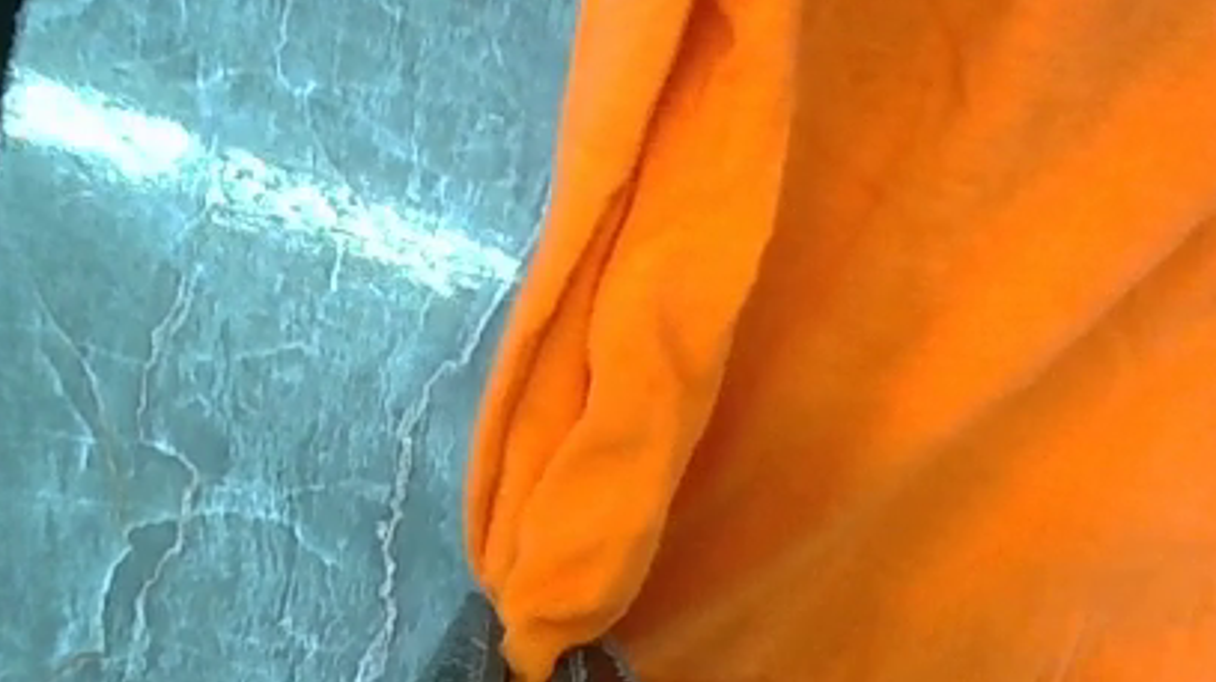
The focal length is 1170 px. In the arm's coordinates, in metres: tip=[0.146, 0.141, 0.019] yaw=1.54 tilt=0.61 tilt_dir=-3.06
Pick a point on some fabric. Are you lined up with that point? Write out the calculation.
Fabric: at (999, 376)
Spot straight below the gripper: (530, 632)
Offset right in the image ≈ 0.055 m
Offset up in the image ≈ 0.033 m
Image right, in the arm's axes = (cos(yaw), sin(yaw)) = (cos(1.54), sin(1.54)) = (0.031, 1.000)
Image up, in the arm's axes = (-sin(yaw), cos(yaw)) = (-1.000, 0.031)
Move = offset right × image right + offset up × image up = 0.055 × (0.031, 1.000) + 0.033 × (-1.000, 0.031) = (-0.031, 0.056) m
New position = tip + move = (0.146, 0.141) + (-0.031, 0.056) = (0.115, 0.197) m
Distance to move = √((-0.031)² + 0.056²) = 0.064 m
Lined up (within 0.02 m)? 0.064 ≥ 0.02, so no
